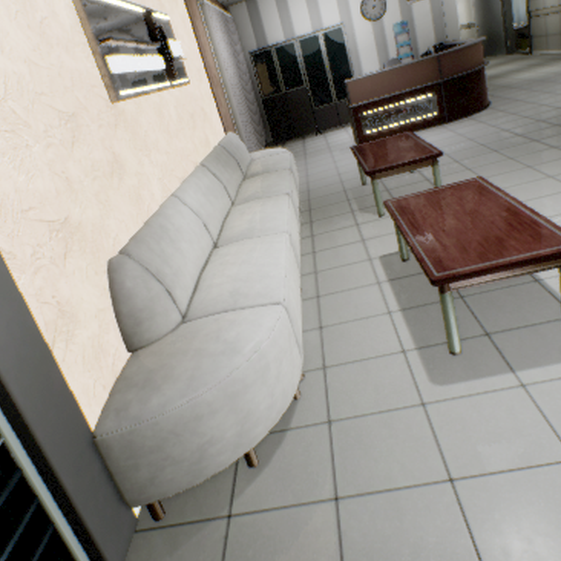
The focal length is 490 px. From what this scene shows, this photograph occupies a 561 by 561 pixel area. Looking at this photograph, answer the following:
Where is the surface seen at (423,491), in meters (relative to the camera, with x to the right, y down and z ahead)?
(0.61, 0.89, 2.15)

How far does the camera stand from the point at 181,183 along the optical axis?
4151 mm

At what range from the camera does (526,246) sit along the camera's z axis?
2717 mm

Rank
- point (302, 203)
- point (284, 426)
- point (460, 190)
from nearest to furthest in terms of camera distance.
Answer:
point (284, 426) → point (460, 190) → point (302, 203)

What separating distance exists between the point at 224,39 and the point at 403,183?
4.61m

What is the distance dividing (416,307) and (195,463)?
6.36 ft

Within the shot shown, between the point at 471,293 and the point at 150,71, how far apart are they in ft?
10.4

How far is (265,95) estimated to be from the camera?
37.1 ft

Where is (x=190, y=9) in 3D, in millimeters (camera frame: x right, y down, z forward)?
(-1273, -3824, 6722)

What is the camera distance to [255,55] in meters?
11.0

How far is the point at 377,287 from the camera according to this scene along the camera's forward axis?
12.8ft

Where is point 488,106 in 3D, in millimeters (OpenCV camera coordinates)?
(3819, -3230, 9043)

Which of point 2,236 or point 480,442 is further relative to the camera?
point 480,442

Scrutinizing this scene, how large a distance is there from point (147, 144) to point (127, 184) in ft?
2.32

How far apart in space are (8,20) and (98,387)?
1.82 m

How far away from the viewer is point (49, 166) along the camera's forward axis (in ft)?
7.75

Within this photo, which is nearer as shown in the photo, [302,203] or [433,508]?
[433,508]

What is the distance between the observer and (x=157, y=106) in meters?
4.28

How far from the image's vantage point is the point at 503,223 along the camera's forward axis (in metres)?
3.07

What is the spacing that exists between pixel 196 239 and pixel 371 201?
119 inches

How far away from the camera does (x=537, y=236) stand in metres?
2.78

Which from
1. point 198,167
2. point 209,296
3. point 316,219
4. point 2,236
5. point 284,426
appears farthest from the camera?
point 316,219

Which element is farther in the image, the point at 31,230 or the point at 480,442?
the point at 480,442
